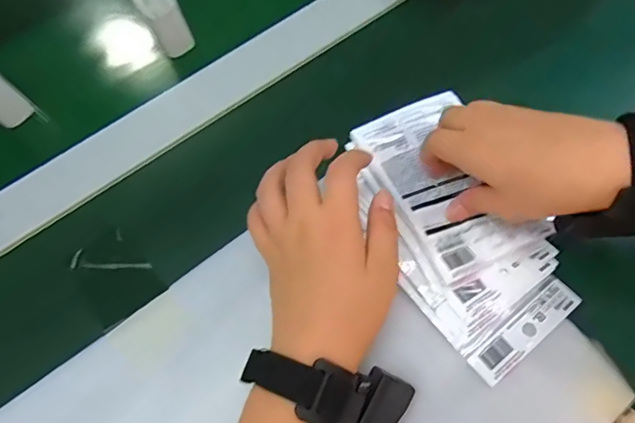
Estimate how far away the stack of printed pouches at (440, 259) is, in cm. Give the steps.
Endpoints: (373, 120), (540, 343)
Real size ≈ 21.2 cm
Size in pixels = sqrt((540 - 373)^2 + (343 - 120)^2) = 279 px
Focal length ≈ 490 px
Distance = focal length * real size / size in pixels = 490 * 21.2 / 279 = 37.2 cm
